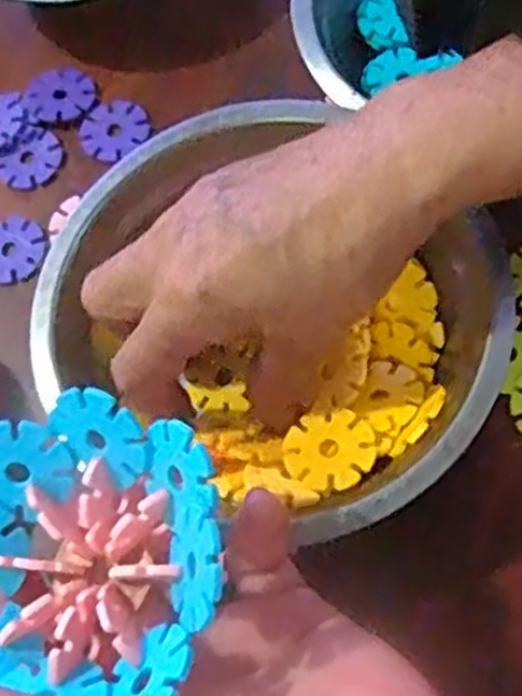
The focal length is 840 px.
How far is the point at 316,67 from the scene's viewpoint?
34.2 centimetres

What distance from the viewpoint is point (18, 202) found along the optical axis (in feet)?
1.26

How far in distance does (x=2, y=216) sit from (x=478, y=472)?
23.3 cm

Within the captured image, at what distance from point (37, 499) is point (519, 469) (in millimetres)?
172

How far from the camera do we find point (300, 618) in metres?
0.25

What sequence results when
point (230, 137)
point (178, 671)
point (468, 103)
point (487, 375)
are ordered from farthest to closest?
1. point (230, 137)
2. point (487, 375)
3. point (468, 103)
4. point (178, 671)

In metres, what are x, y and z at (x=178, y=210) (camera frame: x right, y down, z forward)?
(-0.027, -0.045, 0.278)

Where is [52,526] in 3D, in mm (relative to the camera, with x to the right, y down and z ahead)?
(-58, 50, 238)

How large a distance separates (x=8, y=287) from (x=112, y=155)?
76 millimetres

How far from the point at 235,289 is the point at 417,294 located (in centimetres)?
8.6

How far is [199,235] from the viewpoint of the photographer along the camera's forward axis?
0.27 metres

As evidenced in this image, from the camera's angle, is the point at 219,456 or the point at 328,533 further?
the point at 219,456

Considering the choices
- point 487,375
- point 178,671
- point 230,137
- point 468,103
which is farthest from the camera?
point 230,137

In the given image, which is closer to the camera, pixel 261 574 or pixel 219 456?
pixel 261 574

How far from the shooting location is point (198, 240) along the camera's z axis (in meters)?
0.26

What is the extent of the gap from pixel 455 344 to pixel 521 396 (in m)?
0.03

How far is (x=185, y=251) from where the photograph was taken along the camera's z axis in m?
0.26

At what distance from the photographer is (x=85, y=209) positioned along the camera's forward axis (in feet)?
1.06

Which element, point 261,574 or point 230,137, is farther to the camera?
point 230,137

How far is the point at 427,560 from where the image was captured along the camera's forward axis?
0.30 meters

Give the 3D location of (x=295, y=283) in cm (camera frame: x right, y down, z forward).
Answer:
(1.1, -1.9, 25.6)

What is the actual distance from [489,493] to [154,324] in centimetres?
13.8

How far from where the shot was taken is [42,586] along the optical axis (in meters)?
0.25
